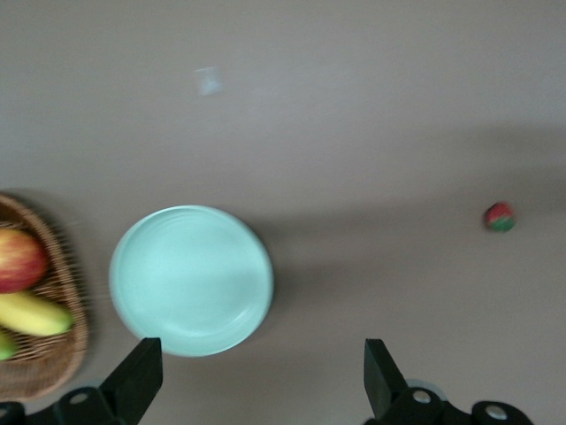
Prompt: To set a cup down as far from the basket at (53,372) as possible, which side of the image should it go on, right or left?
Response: right

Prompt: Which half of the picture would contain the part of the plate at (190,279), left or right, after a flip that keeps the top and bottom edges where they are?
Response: right

